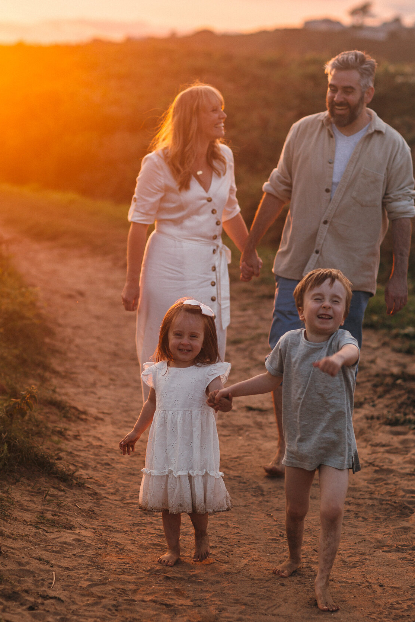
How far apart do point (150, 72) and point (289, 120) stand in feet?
39.3

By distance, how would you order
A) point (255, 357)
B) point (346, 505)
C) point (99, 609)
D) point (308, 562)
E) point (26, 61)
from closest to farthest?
point (99, 609), point (308, 562), point (346, 505), point (255, 357), point (26, 61)

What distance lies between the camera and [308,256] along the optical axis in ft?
13.7

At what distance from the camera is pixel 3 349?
596cm

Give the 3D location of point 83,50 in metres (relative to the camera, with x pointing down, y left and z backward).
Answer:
(-14.08, 6.68, -35.96)

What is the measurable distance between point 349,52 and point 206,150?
1.03m

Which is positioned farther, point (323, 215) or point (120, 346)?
point (120, 346)

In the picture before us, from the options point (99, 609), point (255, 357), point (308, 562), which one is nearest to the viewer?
point (99, 609)

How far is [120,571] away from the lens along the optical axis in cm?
293

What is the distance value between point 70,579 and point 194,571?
0.57 m

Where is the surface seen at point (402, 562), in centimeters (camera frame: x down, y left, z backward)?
(125, -97, -329)

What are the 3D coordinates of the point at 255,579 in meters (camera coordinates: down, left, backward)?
(1.21, -0.22, -3.00)

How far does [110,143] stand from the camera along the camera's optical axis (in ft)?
72.7

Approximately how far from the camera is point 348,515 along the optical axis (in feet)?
12.8

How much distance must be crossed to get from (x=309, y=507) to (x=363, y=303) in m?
1.28

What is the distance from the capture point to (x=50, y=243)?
43.1 feet

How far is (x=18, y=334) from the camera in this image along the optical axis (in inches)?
261

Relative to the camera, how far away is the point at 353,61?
13.0ft

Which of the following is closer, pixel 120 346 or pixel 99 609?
pixel 99 609

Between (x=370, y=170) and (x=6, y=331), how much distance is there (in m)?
4.04

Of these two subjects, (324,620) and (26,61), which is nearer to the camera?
(324,620)

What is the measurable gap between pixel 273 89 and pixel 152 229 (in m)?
12.5

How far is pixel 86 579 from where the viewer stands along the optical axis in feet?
9.19
